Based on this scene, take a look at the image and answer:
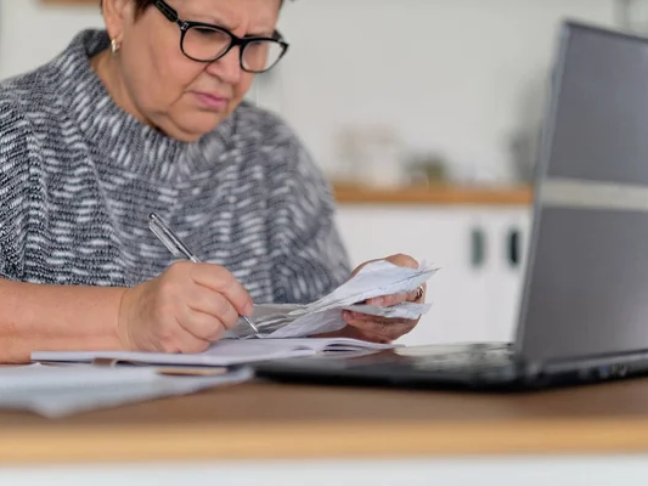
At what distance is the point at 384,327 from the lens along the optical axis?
118cm

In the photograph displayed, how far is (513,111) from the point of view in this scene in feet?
10.4

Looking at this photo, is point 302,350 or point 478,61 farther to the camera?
point 478,61

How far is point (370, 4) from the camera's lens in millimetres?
3126

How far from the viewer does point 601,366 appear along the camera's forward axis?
2.49ft

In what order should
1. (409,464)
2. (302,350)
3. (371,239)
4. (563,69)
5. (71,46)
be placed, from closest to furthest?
(409,464), (563,69), (302,350), (71,46), (371,239)

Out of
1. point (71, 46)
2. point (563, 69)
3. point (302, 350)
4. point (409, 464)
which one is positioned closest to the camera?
point (409, 464)

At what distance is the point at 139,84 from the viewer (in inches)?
52.5

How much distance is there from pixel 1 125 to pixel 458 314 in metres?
1.86

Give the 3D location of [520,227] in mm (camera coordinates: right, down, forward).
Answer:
(569, -44, 2866)

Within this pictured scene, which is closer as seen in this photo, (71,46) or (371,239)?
(71,46)

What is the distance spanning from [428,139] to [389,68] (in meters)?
0.25

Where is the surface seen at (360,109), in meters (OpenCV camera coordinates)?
(0.12, -0.42, 3.13)

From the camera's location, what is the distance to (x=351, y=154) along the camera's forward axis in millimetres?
3067

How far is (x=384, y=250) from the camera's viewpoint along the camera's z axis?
2.80m

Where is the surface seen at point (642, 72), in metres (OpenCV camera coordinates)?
(0.22, -0.12, 0.70)

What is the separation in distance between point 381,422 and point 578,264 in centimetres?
18

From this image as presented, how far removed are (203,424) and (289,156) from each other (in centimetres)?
106

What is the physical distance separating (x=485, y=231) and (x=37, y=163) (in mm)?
1810

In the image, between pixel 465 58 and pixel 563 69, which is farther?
pixel 465 58

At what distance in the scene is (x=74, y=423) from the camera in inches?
21.1

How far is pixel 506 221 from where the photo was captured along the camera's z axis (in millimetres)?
2860

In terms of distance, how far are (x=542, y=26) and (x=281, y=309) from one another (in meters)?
2.33
